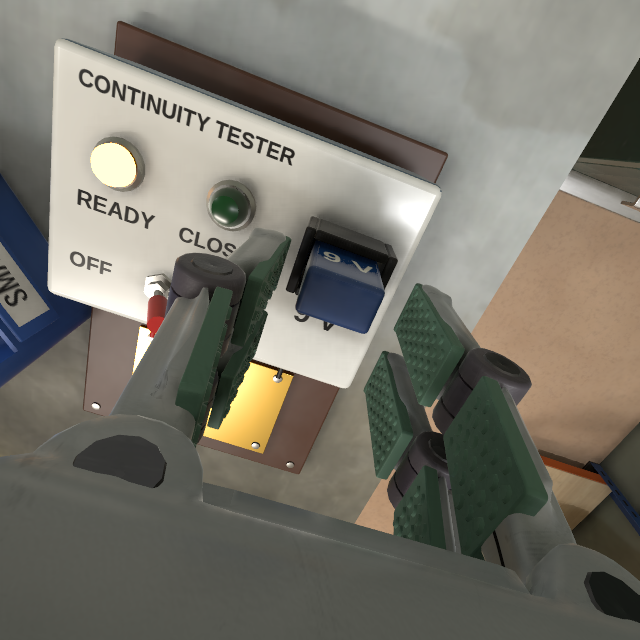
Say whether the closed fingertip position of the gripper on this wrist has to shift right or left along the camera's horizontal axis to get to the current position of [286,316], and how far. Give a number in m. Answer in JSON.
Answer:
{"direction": "left", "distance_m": 0.019}

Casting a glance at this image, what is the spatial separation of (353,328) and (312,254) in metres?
0.030

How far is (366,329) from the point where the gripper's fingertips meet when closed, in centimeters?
1.3

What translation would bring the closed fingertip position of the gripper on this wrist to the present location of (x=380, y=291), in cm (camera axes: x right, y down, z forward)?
(1.6, -1.7, -0.7)

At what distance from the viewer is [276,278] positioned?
0.128 metres

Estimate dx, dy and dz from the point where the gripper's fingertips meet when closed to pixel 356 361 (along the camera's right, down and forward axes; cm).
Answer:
(1.5, 1.4, 6.3)

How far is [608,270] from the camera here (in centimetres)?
101.9

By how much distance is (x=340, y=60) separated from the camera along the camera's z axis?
0.197 metres

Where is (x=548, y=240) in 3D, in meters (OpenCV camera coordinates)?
(0.599, -0.208, 0.993)

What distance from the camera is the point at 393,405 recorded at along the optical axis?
0.121 meters

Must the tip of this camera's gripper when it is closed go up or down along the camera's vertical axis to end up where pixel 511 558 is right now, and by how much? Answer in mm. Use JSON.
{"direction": "down", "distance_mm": 27}

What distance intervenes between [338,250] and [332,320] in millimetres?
33

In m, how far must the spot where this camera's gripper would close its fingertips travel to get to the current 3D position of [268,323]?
0.064

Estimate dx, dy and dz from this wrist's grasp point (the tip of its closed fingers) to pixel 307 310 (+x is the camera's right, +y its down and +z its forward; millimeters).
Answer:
(-7, -11, -3)

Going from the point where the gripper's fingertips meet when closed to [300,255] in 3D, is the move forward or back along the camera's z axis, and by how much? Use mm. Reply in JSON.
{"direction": "forward", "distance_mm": 18}

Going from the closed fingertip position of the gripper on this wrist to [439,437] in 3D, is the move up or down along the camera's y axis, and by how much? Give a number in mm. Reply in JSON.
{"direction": "down", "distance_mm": 26}

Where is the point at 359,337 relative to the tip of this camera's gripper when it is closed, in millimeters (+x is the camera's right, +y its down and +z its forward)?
(16, 1, 57)

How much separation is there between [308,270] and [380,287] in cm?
2.4

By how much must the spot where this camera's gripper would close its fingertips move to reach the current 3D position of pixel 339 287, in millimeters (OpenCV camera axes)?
(3, -18, -7)

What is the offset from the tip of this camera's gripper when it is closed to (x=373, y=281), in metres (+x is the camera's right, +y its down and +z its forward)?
(0.015, -0.020, -0.003)
